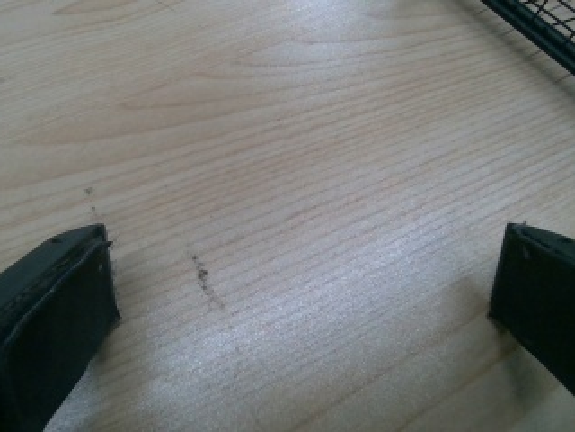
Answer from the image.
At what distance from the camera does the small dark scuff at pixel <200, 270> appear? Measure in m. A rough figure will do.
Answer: approximately 0.10 meters
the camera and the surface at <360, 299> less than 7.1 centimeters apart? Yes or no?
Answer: no
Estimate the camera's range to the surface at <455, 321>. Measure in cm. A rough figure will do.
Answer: approximately 10 centimeters
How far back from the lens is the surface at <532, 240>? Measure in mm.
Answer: approximately 78 millimeters
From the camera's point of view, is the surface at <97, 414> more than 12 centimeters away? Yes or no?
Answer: no
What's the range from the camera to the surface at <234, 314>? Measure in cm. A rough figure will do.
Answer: approximately 10 centimeters
